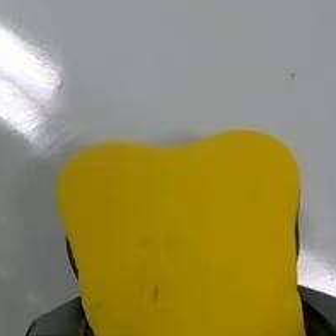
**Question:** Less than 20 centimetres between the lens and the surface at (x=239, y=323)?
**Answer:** yep

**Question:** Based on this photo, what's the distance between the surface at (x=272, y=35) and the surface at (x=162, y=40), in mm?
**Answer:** about 20 millimetres

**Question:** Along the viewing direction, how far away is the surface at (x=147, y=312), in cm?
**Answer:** about 8.2 centimetres

